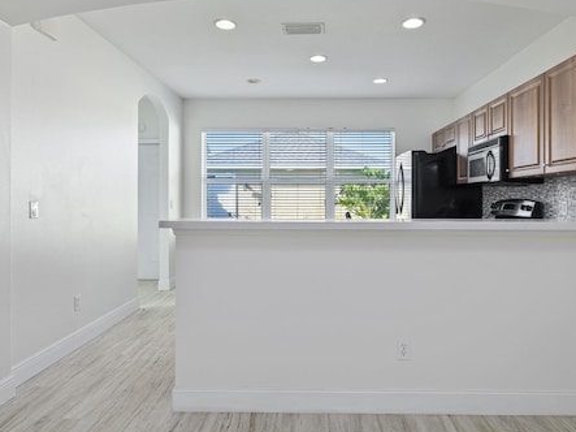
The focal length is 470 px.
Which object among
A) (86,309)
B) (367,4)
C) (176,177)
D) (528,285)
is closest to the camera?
(528,285)

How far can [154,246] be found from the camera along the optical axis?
6.87 m

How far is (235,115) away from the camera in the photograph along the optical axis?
6459 mm

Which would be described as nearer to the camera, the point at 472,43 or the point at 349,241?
the point at 349,241

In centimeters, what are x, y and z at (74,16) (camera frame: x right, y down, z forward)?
(-161, -151, 359)

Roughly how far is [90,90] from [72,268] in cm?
144

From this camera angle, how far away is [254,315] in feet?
8.18

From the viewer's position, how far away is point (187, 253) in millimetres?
2505

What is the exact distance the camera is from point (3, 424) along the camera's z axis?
2.46 metres

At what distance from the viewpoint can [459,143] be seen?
502cm

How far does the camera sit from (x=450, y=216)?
5.19 m

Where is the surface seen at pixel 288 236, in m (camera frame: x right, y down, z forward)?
(0.00, 0.10, 2.47)

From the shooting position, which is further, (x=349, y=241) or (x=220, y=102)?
(x=220, y=102)

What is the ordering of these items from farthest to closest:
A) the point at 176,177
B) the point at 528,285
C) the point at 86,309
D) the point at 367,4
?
the point at 176,177 → the point at 86,309 → the point at 367,4 → the point at 528,285

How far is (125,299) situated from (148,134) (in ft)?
9.26

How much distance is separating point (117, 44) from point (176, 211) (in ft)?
8.13

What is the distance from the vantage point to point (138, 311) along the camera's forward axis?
4837 mm

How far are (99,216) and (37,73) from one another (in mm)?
1327

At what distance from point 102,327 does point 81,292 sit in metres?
0.47

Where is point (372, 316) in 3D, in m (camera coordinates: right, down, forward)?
(0.44, 0.52, 2.46)

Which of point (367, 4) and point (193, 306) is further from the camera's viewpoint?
point (367, 4)

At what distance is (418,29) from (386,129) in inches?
106

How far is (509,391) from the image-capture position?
7.95 ft
